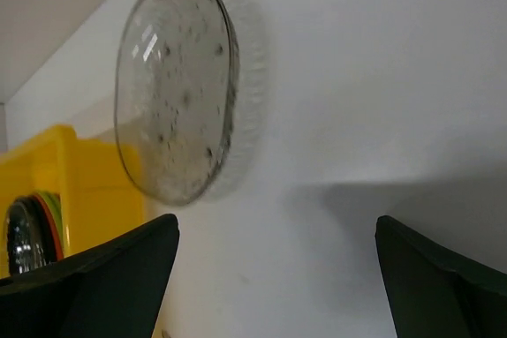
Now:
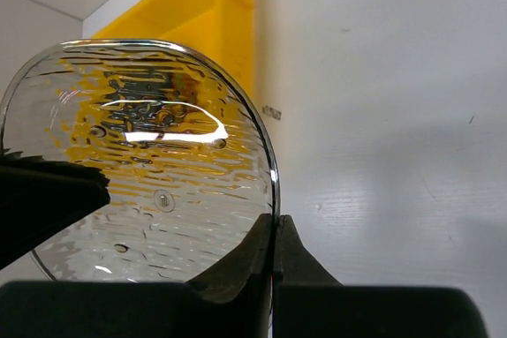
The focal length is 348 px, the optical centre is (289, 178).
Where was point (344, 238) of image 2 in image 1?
out of view
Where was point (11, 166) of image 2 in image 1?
moved
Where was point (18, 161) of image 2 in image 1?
moved
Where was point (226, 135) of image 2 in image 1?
out of view
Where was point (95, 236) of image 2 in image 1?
out of view
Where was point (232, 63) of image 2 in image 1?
hidden
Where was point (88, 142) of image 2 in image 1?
out of view
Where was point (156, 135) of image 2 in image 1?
out of view
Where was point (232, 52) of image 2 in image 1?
hidden
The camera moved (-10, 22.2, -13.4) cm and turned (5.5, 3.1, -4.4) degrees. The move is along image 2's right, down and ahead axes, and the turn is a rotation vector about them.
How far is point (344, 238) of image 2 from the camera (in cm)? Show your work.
In image 1: out of view, so can't triangulate
Estimated depth ≈ 32.0 cm
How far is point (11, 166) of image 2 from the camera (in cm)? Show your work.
In image 1: it moved, so can't triangulate
Estimated depth ≈ 15.6 cm
